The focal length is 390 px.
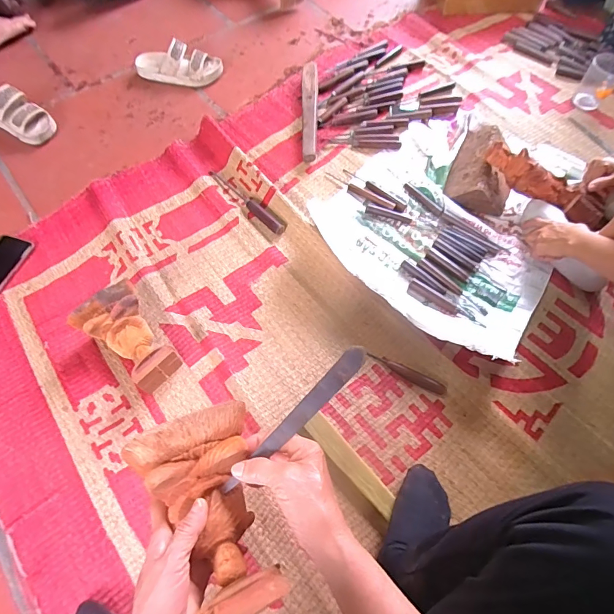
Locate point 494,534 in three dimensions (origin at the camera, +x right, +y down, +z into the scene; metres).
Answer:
(0.157, 0.191, 0.328)

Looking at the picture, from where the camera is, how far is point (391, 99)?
3.298 ft

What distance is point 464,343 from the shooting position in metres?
0.67

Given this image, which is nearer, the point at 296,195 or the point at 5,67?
the point at 296,195

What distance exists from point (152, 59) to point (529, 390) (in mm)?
1133

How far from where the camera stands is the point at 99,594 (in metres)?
0.56

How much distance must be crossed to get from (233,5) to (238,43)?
188 mm

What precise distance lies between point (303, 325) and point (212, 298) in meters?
0.19

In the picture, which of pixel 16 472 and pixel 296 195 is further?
pixel 296 195

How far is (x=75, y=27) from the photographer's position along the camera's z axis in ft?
3.61

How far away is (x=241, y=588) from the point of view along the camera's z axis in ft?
1.05

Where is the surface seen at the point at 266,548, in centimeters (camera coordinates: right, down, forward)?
(-6.1, 36.4, 58.9)

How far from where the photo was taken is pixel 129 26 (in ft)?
3.65

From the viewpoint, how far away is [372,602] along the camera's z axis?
1.028ft

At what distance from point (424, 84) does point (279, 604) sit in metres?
1.17

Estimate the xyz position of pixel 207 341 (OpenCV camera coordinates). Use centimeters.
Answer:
(-18.6, 6.5, 73.1)

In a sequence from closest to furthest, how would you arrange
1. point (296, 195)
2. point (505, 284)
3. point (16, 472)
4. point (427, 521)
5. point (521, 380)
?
point (427, 521) < point (16, 472) < point (521, 380) < point (505, 284) < point (296, 195)

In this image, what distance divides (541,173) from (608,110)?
0.44 m

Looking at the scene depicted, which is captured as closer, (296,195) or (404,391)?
(404,391)

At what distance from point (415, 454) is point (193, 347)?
1.422ft

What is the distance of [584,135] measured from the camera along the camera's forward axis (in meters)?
0.96

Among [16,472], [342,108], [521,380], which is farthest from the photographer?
[342,108]

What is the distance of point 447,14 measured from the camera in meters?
1.14
